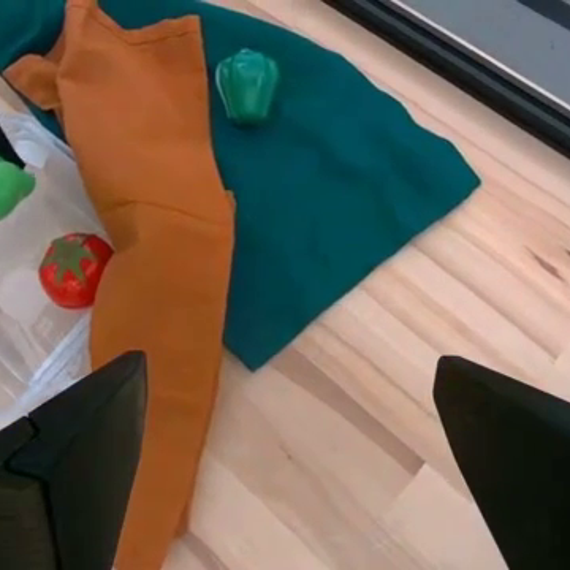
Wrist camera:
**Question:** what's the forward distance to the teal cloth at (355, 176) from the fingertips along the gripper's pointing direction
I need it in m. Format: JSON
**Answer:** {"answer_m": 0.305}

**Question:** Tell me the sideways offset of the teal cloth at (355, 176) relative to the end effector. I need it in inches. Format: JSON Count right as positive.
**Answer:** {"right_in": 3.1}

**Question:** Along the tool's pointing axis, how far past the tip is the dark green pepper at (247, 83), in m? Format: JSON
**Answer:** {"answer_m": 0.322}

